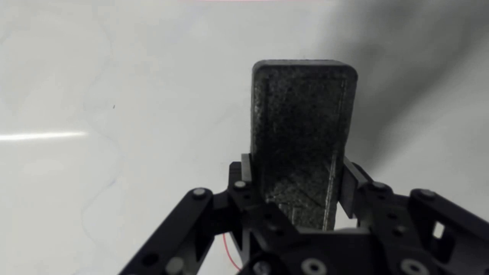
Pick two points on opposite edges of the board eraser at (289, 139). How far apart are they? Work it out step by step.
Actual size ≈ 5.1 cm
Endpoints: (251, 134), (344, 147)
Size in pixels = √((344 - 251)² + (147 - 134)²) = 94 px
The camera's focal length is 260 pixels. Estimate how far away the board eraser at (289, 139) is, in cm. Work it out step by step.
Depth = focal length × actual size / size in pixels = 260 × 5.1 / 94 = 14.1 cm
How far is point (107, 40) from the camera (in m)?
0.259
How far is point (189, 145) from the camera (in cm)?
25.6
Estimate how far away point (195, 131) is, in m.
0.253
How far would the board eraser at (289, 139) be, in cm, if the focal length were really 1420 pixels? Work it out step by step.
Depth = focal length × actual size / size in pixels = 1420 × 5.1 / 94 = 77.0 cm
